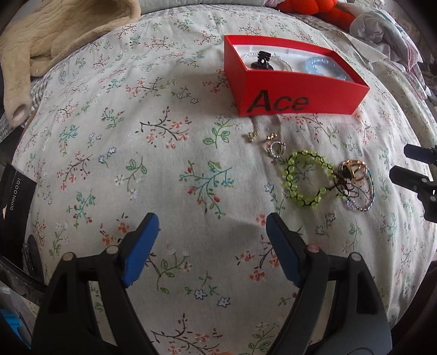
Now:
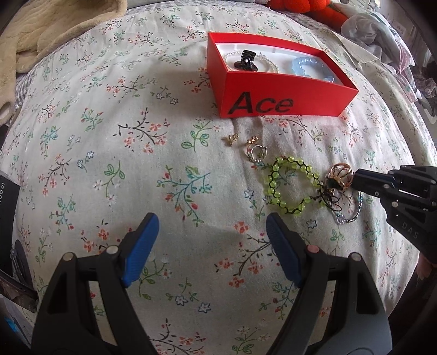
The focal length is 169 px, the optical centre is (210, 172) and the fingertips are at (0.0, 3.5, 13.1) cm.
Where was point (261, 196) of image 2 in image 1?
[281, 190]
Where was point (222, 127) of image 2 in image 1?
[242, 125]
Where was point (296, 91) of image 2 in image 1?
[311, 89]
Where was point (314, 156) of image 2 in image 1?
[330, 152]
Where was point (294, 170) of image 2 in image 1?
[312, 165]
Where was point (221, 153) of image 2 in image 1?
[241, 149]
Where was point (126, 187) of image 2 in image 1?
[148, 181]
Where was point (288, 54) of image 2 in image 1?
[300, 54]
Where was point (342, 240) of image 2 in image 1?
[359, 234]
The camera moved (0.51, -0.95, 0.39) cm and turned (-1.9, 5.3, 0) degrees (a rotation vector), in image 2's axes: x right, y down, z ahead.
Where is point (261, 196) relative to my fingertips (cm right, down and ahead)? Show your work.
Same point in image 1: (281, 190)
Lens distortion: small
Corrected for the turn = (281, 190) rotated by (1.9, -5.3, 0) degrees = (263, 184)
Disparity in y = 184 − 196 = -12 px
Pixels from centre = 184 − 172 = 12 px
Depth = (focal length × move down − pixels from centre × move ahead) ÷ disparity = (169 × (-0.95) − 12 × 0.39) ÷ (-12) = (-160.55 − 4.68) ÷ (-12) = -165.23 ÷ (-12) = 13.8 cm
Right of the camera ≈ 4.3 cm
Down from the camera ≈ 2.1 cm
Offset = (right, down, depth) − fingertips = (4.3, 2.1, 13.8) − (0.0, 3.5, 13.1) = (4.3, -1.4, 0.7) cm
Between the fingers? maybe
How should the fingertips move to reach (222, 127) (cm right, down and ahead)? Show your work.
Same point in image 1: (242, 125)
Lens distortion: small
Corrected for the turn = (242, 125) rotated by (1.9, -5.3, 0) degrees = (226, 120)
Disparity in y = 120 − 127 = -7 px, too small to triangulate
Depth ≈ 16.3 cm
Right of the camera ≈ 1.1 cm
Down from the camera ≈ -4.5 cm
Offset = (right, down, depth) − fingertips = (1.1, -4.5, 16.3) − (0.0, 3.5, 13.1) = (1.1, -8.0, 3.2) cm
Between the fingers? no
